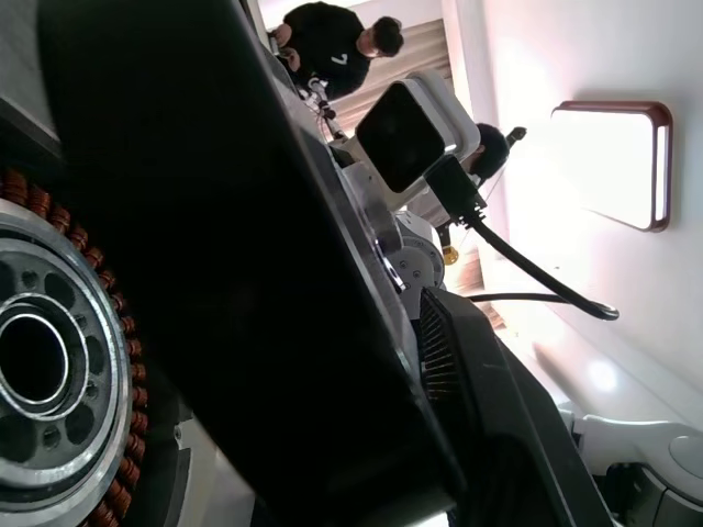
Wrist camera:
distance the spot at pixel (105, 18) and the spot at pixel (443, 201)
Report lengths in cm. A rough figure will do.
Just about 18 cm.
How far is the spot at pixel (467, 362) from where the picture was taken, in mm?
Looks like 67 mm.
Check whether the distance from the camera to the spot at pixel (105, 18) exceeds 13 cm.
No
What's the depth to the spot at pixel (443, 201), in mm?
218 mm.
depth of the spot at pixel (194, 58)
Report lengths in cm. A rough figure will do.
Around 6 cm.
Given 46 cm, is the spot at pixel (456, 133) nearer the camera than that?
Yes
